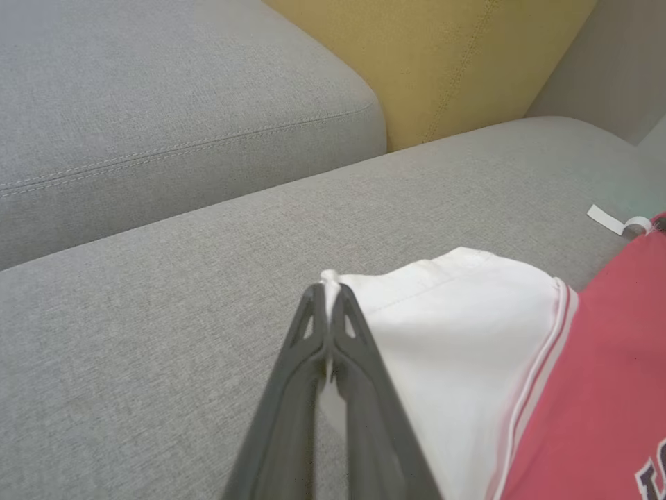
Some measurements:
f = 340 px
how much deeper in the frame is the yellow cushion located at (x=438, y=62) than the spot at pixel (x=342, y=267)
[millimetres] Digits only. 259
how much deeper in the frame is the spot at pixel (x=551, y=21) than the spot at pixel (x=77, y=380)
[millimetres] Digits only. 331
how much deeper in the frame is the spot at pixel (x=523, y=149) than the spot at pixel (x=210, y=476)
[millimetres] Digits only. 275
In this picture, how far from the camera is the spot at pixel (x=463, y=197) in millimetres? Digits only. 300
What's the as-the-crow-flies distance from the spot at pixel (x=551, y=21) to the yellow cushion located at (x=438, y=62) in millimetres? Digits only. 175
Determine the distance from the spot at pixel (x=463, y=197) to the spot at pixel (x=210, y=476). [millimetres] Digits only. 273
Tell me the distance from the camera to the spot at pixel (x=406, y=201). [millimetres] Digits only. 286
